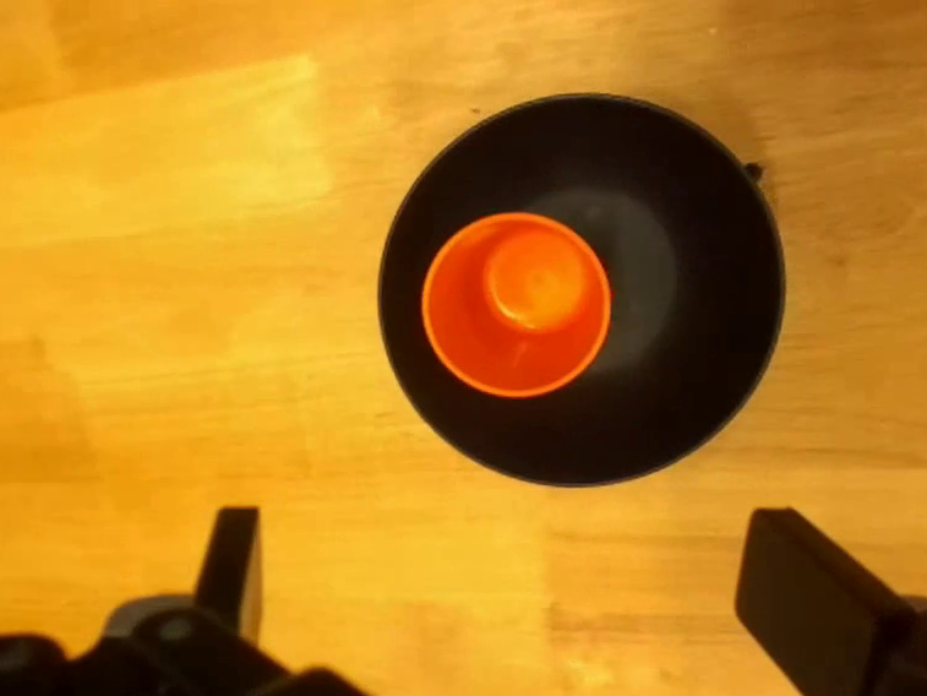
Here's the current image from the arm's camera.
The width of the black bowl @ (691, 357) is 17.2 cm.
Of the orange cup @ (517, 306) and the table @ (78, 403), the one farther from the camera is the table.
